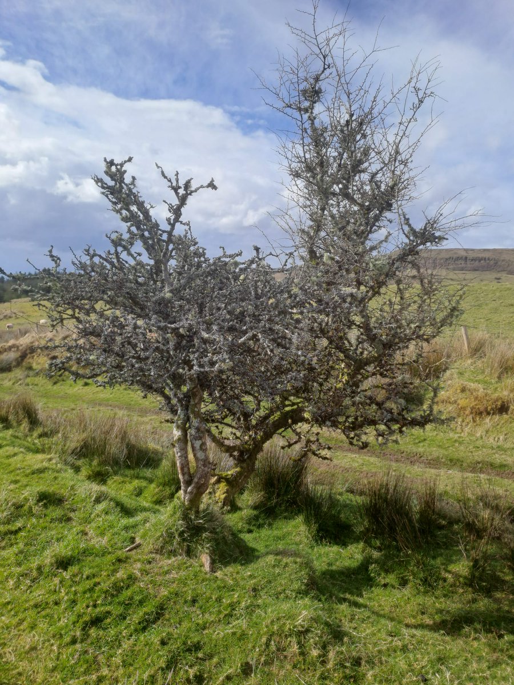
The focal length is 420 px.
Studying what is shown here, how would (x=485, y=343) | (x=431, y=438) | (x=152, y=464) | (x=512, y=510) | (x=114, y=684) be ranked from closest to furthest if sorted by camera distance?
1. (x=114, y=684)
2. (x=512, y=510)
3. (x=152, y=464)
4. (x=431, y=438)
5. (x=485, y=343)

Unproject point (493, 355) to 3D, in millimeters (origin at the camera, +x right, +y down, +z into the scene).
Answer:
(7656, 417, 13727)

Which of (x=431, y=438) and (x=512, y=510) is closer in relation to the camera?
(x=512, y=510)

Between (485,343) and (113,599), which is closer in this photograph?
(113,599)

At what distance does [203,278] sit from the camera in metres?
4.56

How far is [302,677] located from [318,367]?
2.96m

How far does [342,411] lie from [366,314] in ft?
4.07

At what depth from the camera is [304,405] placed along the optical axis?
566 centimetres

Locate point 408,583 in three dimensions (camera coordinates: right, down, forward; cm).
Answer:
(197, 315, 554)

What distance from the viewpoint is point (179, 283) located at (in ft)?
14.2

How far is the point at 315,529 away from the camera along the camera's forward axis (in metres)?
6.66

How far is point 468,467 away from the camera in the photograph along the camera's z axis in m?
9.64

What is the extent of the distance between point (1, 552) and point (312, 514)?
14.2 feet

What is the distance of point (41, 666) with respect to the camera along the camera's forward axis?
3.67 metres

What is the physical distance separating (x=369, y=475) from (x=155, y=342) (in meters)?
6.39

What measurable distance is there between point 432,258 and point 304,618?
470cm

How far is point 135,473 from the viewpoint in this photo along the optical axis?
8648 millimetres

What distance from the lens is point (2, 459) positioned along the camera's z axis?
775 cm

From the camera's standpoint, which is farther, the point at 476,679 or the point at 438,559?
the point at 438,559

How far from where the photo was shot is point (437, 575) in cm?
557

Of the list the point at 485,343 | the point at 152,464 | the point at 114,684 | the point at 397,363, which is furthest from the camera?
the point at 485,343

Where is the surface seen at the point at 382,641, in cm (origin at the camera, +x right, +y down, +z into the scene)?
(121, 288, 408)

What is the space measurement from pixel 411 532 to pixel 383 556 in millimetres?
579
